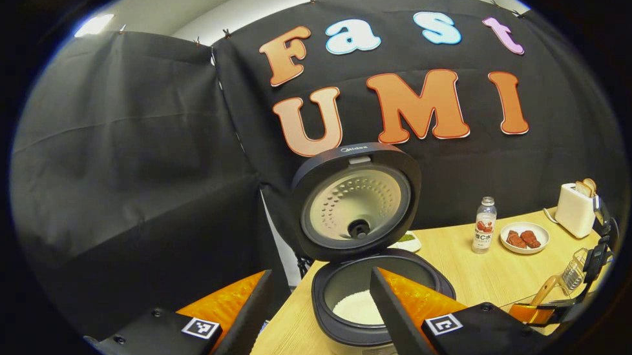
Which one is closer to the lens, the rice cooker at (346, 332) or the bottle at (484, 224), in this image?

the rice cooker

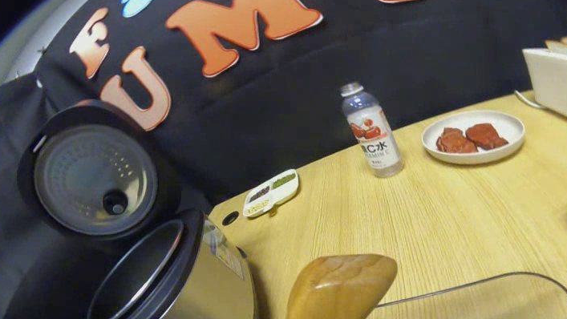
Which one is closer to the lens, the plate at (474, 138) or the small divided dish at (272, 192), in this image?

the plate

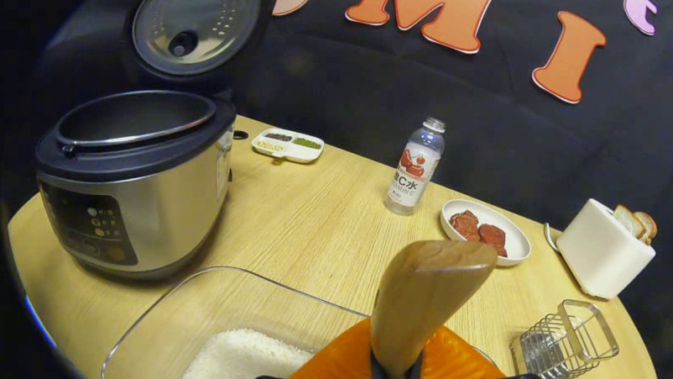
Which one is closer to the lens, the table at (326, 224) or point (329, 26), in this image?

the table at (326, 224)

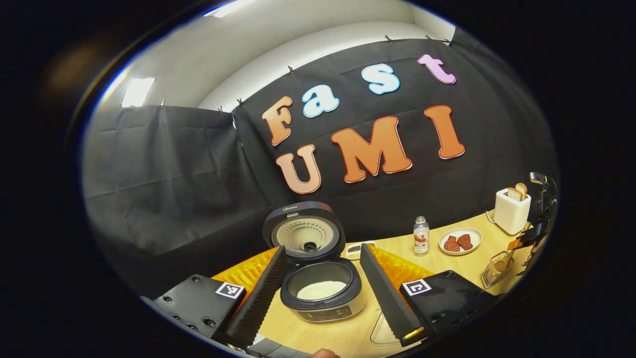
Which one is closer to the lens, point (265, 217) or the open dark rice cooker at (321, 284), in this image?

the open dark rice cooker at (321, 284)

